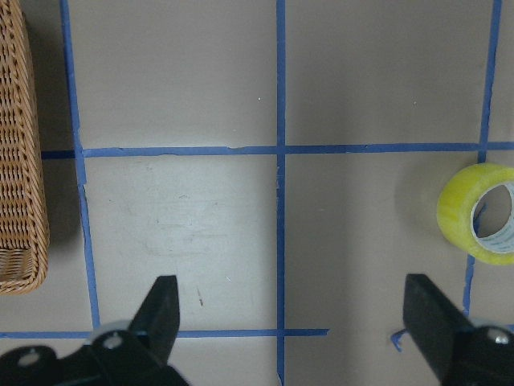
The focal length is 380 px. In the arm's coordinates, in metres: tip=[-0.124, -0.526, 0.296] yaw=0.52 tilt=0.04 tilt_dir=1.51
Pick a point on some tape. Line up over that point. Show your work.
Tape: at (461, 195)
Where the gripper would land: (273, 182)
Offset right in the picture ≈ 0.211 m
Offset up in the picture ≈ -0.012 m
Picture right, in the arm's axes = (cos(yaw), sin(yaw)) = (cos(0.52), sin(0.52)) = (0.868, 0.497)
Picture up, in the arm's axes = (-sin(yaw), cos(yaw)) = (-0.497, 0.868)
Move = offset right * picture right + offset up * picture up = 0.211 * (0.868, 0.497) + (-0.012) * (-0.497, 0.868) = (0.189, 0.094) m
Target = tip + move = (-0.124, -0.526) + (0.189, 0.094) = (0.065, -0.432) m
Distance to move = sqrt(0.189^2 + 0.094^2) = 0.211 m
Lined up before moving (within 0.02 m)? 0.211 >= 0.02, so no
